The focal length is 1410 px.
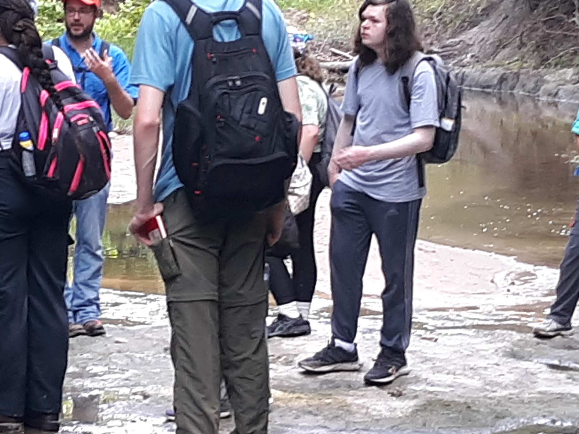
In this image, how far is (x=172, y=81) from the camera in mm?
4728

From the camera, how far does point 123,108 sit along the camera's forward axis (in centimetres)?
760

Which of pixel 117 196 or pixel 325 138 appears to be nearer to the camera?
pixel 325 138

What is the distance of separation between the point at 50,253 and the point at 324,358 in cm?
196

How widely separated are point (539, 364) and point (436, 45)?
28.2 m

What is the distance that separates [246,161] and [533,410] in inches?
98.3

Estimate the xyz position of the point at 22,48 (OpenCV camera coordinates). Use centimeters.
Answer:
(-110, -70, 575)

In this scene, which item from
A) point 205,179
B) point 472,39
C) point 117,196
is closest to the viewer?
point 205,179

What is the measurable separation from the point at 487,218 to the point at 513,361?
723cm

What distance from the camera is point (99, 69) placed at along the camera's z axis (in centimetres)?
763

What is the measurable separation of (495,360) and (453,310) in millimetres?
1935

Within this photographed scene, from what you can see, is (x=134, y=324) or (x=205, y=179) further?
(x=134, y=324)

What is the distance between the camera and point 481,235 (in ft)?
44.7

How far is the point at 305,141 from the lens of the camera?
738 centimetres

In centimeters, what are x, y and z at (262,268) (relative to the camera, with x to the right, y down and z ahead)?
(-10, 18, 501)

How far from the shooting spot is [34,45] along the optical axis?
576 centimetres

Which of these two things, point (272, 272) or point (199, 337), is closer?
point (199, 337)

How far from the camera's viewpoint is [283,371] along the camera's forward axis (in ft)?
24.1

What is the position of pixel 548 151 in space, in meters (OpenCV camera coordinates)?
(3.71, -0.94, 20.61)

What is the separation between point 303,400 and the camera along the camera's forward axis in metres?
6.72

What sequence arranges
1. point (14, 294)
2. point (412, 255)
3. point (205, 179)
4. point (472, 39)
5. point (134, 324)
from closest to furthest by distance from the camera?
point (205, 179)
point (14, 294)
point (412, 255)
point (134, 324)
point (472, 39)

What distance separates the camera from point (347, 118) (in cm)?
728

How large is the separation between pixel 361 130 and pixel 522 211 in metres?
8.26
